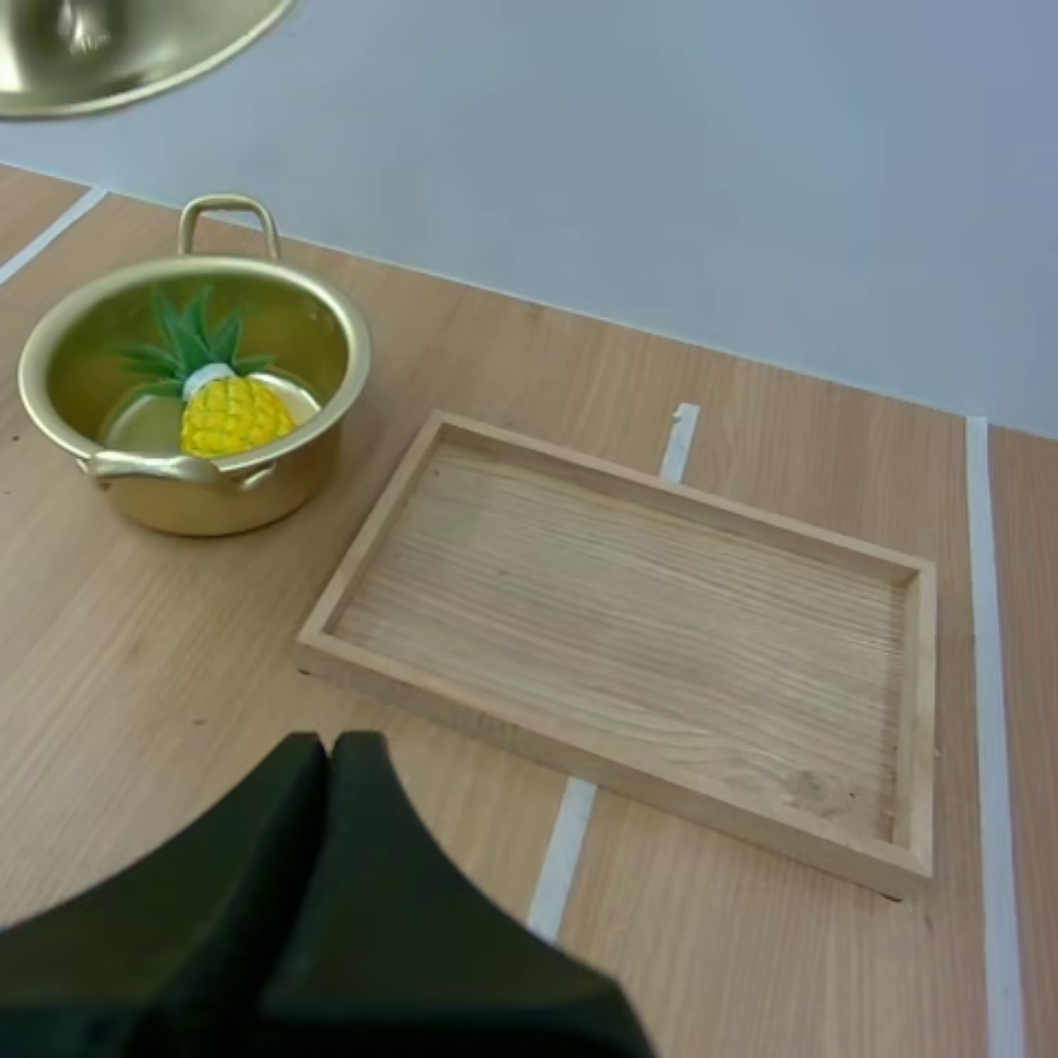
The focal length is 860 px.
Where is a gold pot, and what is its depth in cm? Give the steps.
Location: (303, 325)
Opposite edges: (110, 274), (315, 493)
Span in the image = sqrt((315 - 110)**2 + (493 - 274)**2) = 300 px
Physical span ~ 16.0 cm
Depth = focal length * physical span / span in the image = 860 * 16.0 / 300 = 45.9 cm
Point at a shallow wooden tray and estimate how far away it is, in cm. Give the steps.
Location: (715, 660)
Opposite edges: (365, 524), (932, 737)
Span in the image = sqrt((932 - 365)**2 + (737 - 524)**2) = 606 px
Physical span ~ 26.0 cm
Depth = focal length * physical span / span in the image = 860 * 26.0 / 606 = 36.9 cm
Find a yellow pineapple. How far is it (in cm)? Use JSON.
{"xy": [234, 413], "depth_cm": 40.4}
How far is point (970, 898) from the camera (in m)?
0.330
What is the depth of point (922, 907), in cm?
32.7
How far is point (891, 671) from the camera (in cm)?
38.4
